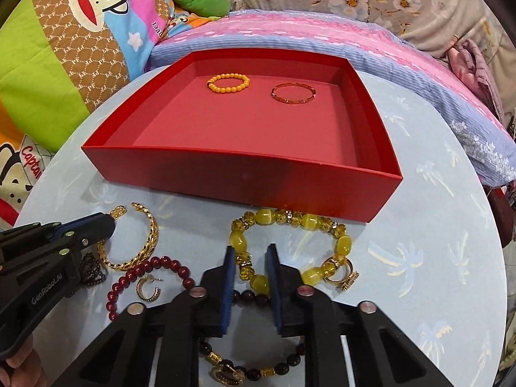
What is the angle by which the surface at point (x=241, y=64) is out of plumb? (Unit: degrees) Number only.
6
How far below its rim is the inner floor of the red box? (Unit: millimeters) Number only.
51
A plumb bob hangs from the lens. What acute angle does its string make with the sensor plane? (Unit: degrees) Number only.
54
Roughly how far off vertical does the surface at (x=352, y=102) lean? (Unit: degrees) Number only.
5
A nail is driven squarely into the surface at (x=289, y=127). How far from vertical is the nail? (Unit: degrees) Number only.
1
